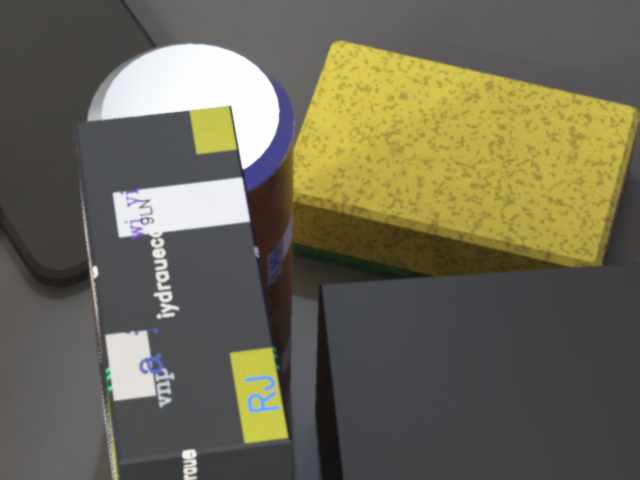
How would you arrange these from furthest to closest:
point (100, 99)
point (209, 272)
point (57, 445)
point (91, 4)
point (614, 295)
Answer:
point (91, 4), point (57, 445), point (614, 295), point (100, 99), point (209, 272)

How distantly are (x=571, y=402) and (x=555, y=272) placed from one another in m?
0.04

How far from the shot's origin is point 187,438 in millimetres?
531

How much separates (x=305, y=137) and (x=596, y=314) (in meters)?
0.12

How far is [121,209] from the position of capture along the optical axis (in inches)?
22.25

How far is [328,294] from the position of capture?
0.69 meters

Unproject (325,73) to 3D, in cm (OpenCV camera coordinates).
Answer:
(0.2, -5.2, 77.9)

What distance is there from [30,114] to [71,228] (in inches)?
1.85

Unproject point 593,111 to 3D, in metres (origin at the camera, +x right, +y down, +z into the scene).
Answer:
(0.084, -0.040, 0.772)

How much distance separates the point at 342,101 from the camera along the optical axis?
0.77 meters

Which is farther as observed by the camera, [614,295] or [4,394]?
[4,394]

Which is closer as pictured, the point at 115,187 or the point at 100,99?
the point at 115,187

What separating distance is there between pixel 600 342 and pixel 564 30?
182 mm

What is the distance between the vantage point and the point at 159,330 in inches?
21.52

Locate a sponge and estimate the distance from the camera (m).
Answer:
(454, 170), 0.758 m

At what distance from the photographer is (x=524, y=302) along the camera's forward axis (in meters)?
0.68

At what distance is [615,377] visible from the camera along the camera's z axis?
671 millimetres

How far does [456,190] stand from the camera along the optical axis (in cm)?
75.3
